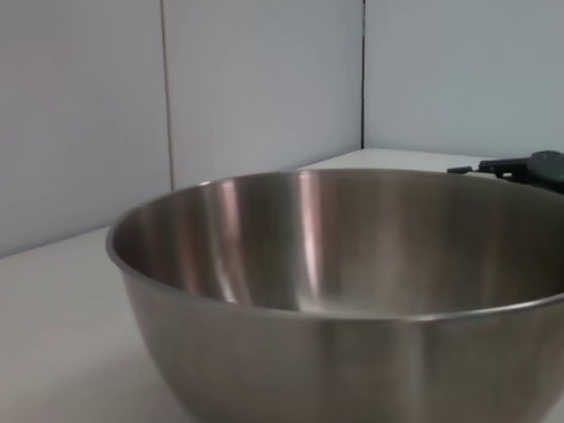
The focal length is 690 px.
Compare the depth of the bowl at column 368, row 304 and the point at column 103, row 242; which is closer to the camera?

The bowl at column 368, row 304

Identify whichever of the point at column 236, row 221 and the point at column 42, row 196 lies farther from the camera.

The point at column 42, row 196

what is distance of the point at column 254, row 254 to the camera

About 15.8 inches

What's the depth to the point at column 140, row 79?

About 25.3 inches

